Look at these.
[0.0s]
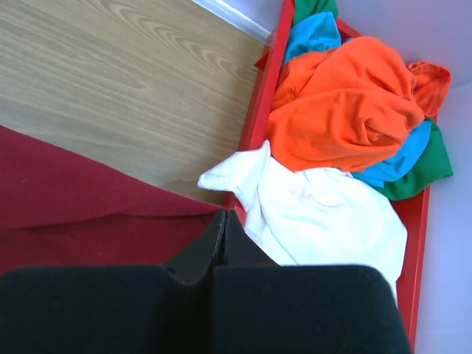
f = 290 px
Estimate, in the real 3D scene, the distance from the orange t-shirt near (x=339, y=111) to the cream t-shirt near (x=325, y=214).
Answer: 127 mm.
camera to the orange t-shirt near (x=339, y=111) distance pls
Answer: 313 mm.
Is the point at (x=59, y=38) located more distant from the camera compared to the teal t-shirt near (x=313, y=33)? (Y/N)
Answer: N.
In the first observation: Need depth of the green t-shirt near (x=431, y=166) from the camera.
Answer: 395 mm.
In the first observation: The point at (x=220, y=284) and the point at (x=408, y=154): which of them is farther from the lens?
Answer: The point at (x=408, y=154).
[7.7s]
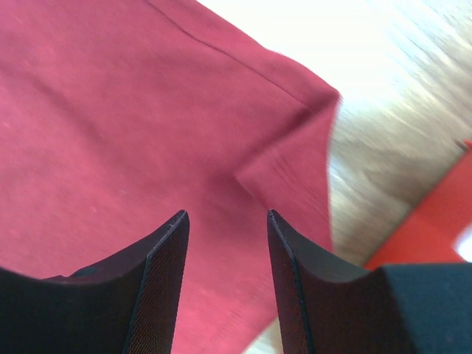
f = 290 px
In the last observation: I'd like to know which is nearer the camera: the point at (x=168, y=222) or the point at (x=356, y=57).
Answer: The point at (x=168, y=222).
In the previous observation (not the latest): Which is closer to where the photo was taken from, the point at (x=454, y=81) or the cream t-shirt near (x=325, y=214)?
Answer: The cream t-shirt near (x=325, y=214).
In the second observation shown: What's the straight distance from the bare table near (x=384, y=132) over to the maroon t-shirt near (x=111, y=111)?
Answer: 155 mm.
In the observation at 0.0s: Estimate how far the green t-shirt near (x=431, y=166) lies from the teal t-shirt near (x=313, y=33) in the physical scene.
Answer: 241 mm.
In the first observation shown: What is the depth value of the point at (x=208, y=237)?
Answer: 106 mm.
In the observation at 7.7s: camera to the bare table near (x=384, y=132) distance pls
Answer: 169 mm.
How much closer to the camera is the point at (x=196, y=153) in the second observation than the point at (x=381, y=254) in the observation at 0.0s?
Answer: 218 mm.
